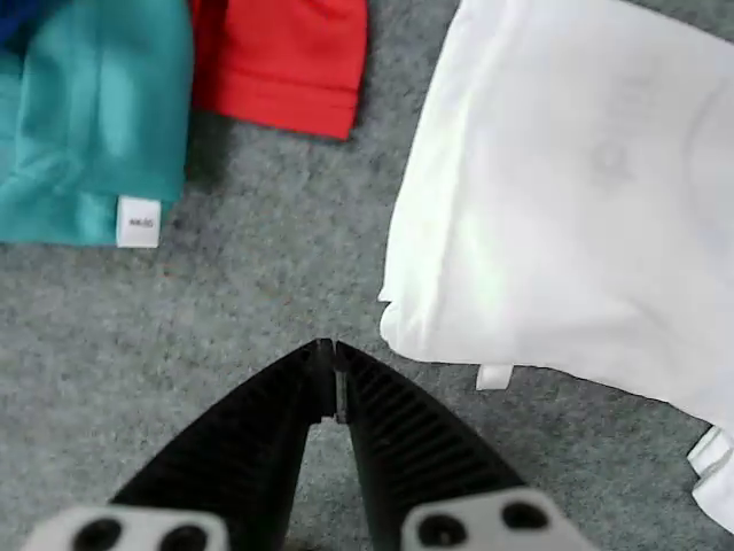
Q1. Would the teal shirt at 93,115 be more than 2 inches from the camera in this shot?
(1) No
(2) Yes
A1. 2

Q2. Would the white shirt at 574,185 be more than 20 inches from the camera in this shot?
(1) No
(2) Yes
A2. 1

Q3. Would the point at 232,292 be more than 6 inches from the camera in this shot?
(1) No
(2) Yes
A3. 2

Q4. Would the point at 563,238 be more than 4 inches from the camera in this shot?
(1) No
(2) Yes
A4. 2

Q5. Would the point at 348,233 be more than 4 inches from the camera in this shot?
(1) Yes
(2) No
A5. 1

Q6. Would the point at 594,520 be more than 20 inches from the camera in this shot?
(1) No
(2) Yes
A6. 1

